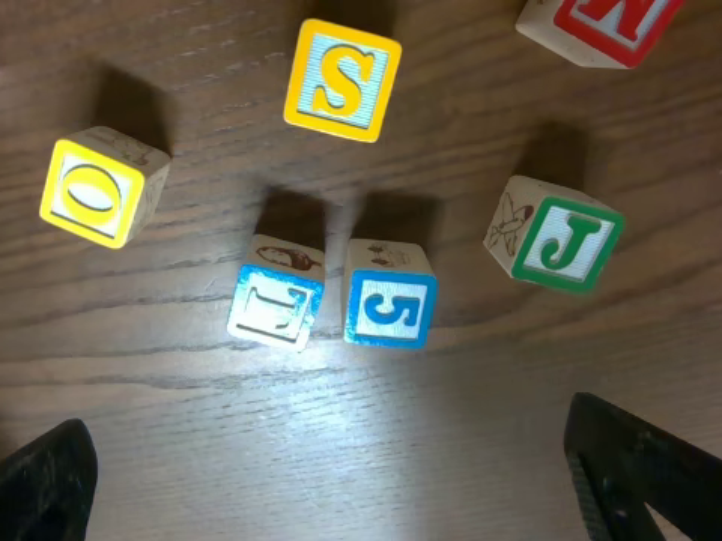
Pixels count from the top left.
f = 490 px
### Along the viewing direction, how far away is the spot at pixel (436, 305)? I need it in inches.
The spot at pixel (436, 305) sits about 8.3 inches away.

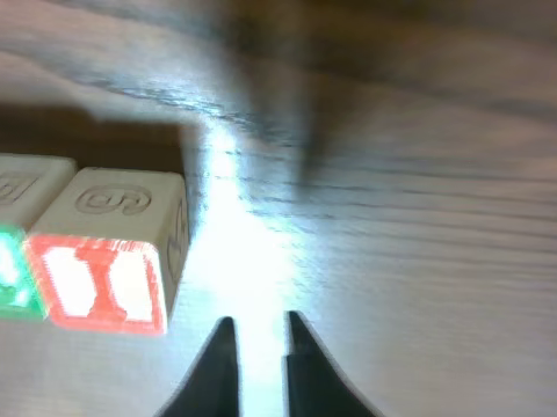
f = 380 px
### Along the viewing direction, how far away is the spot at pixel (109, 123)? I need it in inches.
The spot at pixel (109, 123) sits about 3.6 inches away.

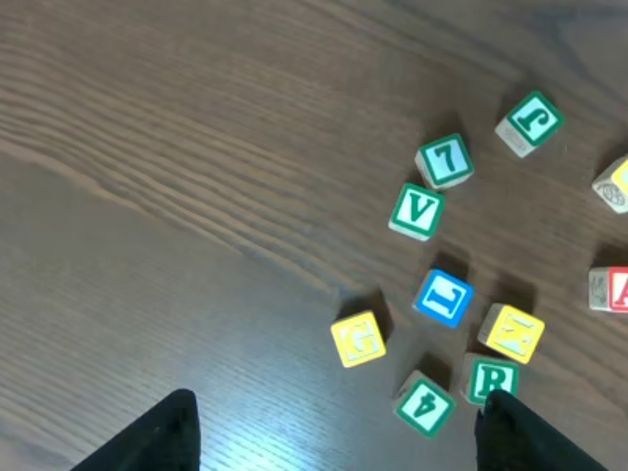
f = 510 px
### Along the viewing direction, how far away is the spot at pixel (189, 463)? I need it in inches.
The spot at pixel (189, 463) sits about 3.6 inches away.

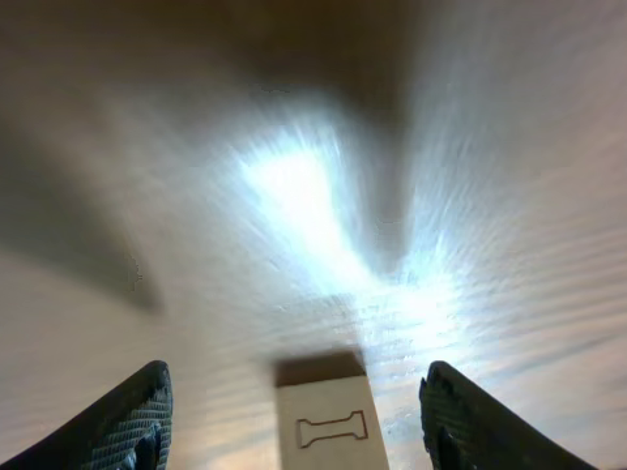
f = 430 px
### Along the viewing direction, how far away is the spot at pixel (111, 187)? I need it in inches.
The spot at pixel (111, 187) sits about 2.8 inches away.

